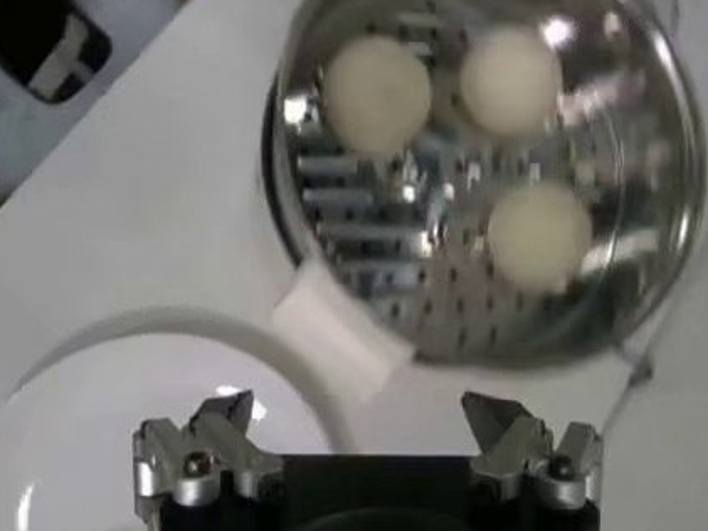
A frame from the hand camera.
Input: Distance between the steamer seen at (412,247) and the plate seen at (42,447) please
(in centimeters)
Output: roughly 33.7 centimeters
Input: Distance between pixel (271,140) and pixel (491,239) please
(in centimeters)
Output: roughly 16.9 centimeters
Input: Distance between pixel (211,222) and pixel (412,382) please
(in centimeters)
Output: roughly 24.3 centimeters
